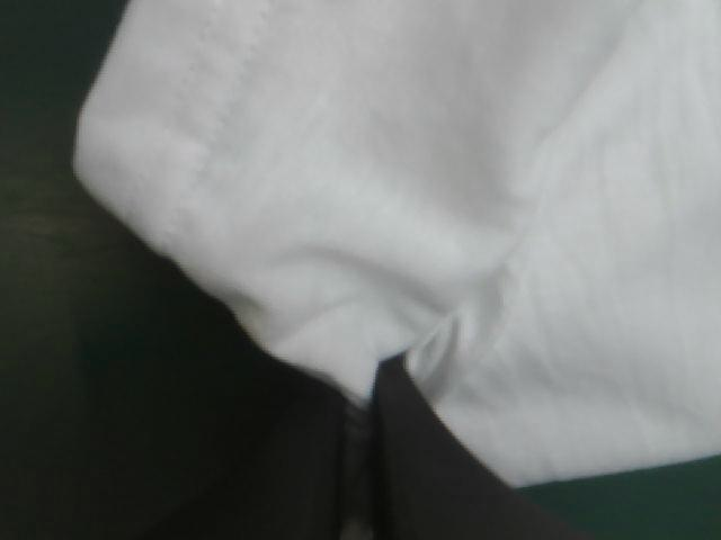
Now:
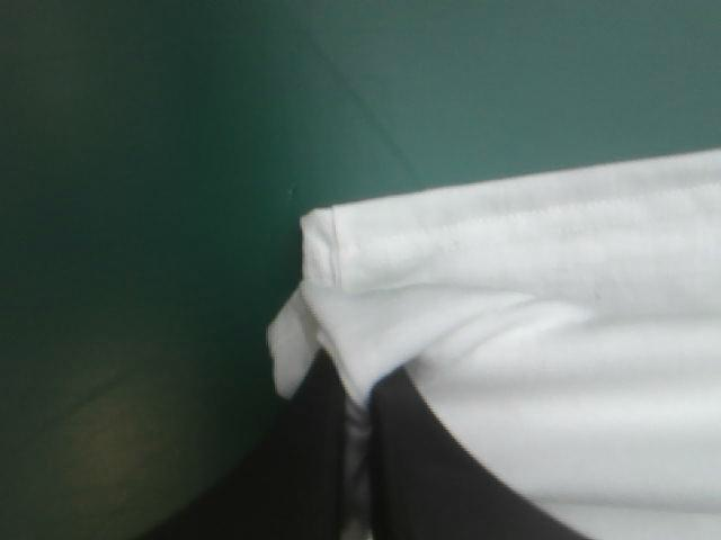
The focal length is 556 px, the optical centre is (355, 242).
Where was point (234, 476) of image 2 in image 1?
on the gripper
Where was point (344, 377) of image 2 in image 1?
moved
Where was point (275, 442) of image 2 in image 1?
on the gripper
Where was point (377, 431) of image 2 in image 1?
on the gripper
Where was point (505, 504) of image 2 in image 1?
on the gripper
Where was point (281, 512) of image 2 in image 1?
on the gripper
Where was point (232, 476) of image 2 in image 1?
on the gripper
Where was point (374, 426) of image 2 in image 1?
on the gripper
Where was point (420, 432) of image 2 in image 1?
on the gripper
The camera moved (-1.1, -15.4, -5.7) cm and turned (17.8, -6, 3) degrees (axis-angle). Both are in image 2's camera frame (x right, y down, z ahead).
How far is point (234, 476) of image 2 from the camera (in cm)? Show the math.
In image 1: it moves with the camera, so can't triangulate
Estimated depth ≈ 7.2 cm
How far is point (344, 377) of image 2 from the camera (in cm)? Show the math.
In image 1: it moved, so can't triangulate
Estimated depth ≈ 10.1 cm
